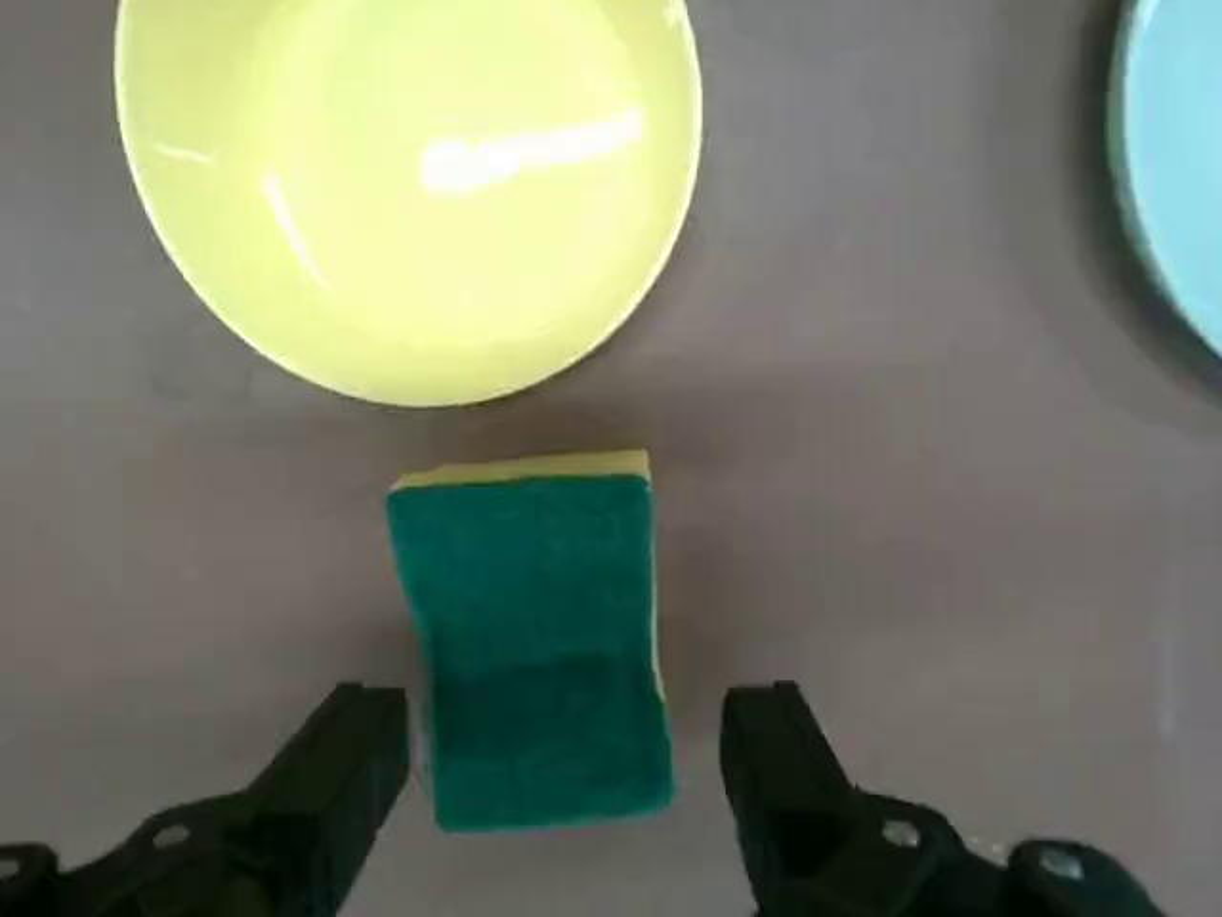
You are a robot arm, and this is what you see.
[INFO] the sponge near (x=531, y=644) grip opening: 6 centimetres
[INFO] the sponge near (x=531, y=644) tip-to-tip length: 10 centimetres
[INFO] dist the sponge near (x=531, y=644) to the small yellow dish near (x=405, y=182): 12 centimetres
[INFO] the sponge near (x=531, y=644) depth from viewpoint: 19 centimetres
